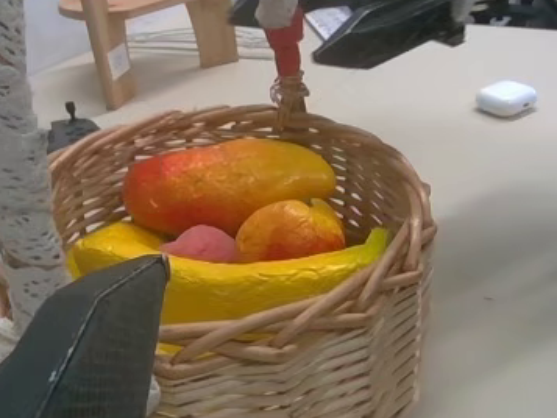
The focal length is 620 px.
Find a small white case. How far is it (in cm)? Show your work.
Location: (507, 95)
Edges: (476, 99), (537, 99)
Apparent size = 537 - 476 = 61 px
True size: about 5.7 cm
Depth = focal length * true size / apparent size = 620 * 5.7 / 61 = 57.9 cm
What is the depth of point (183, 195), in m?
0.315
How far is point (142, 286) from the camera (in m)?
0.093
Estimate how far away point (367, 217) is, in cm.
32.9
